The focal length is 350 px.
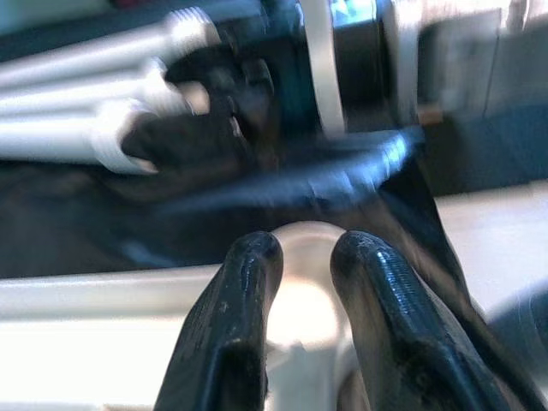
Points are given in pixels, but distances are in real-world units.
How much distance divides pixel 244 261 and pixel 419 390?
4.1cm

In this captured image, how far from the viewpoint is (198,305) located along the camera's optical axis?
0.069 metres

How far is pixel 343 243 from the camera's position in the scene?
0.293 ft

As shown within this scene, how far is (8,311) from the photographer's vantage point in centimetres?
17.5

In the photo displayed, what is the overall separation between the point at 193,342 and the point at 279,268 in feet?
0.127

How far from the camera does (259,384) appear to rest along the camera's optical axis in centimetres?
6.5

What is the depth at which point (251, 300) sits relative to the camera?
0.221 feet

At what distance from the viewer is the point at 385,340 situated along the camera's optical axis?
64 mm

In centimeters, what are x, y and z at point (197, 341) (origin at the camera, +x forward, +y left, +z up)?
(6.0, 1.4, -2.4)

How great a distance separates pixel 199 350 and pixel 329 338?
0.217 feet

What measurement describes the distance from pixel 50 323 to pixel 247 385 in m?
0.154

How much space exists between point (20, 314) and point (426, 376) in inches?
7.76

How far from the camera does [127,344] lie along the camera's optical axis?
15.1cm

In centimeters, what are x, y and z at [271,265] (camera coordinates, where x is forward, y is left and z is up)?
(8.6, 0.2, -1.5)

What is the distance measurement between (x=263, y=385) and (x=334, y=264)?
3.9cm

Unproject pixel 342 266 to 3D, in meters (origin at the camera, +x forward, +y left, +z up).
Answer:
(0.089, -0.016, -0.016)

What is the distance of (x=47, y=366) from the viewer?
156 millimetres

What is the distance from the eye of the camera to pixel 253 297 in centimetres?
6.9
